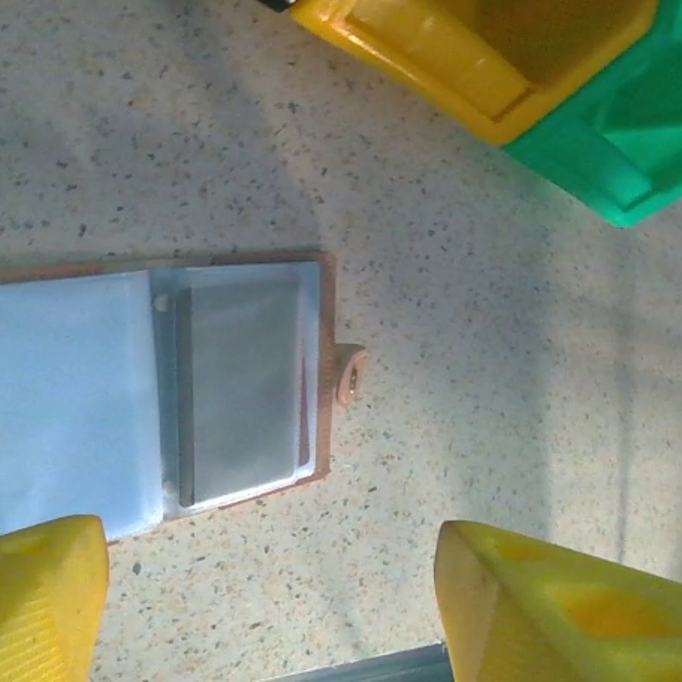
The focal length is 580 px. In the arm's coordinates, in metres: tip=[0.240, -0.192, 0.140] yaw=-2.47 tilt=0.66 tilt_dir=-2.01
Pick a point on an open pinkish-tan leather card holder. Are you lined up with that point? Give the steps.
Open pinkish-tan leather card holder: pixel (53, 407)
Where the gripper would land if it went straight down: (59, 378)
Gap right in the picture: about -0.002 m
Gap up in the picture: about -0.010 m
Picture right, in the arm's axes = (cos(yaw), sin(yaw)) = (cos(-2.47), sin(-2.47)) = (-0.783, -0.622)
Picture up, in the arm's axes = (-sin(yaw), cos(yaw)) = (0.622, -0.783)
Move = gap right * picture right + gap up * picture up = -0.002 * (-0.783, -0.622) + (-0.010) * (0.622, -0.783) = (-0.005, 0.009) m
Target = tip + move = (0.240, -0.192) + (-0.005, 0.009) = (0.235, -0.183) m
Distance to move = sqrt((-0.005)^2 + 0.009^2) = 0.010 m
Lined up (within 0.02 m)? 0.010 < 0.02, so yes
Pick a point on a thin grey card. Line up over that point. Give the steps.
Thin grey card: pixel (240, 391)
Where the gripper would land if it went straight down: (59, 378)
Gap right in the picture: about 0.069 m
Gap up in the picture: about -0.015 m
Picture right, in the arm's axes = (cos(yaw), sin(yaw)) = (cos(-2.47), sin(-2.47)) = (-0.783, -0.622)
Picture up, in the arm's axes = (-sin(yaw), cos(yaw)) = (0.622, -0.783)
Move = gap right * picture right + gap up * picture up = 0.069 * (-0.783, -0.622) + (-0.015) * (0.622, -0.783) = (-0.063, -0.031) m
Target = tip + move = (0.240, -0.192) + (-0.063, -0.031) = (0.177, -0.223) m
Distance to move = sqrt((-0.063)^2 + (-0.031)^2) = 0.070 m
Lined up already (within 0.02 m)? 0.070 >= 0.02, so no
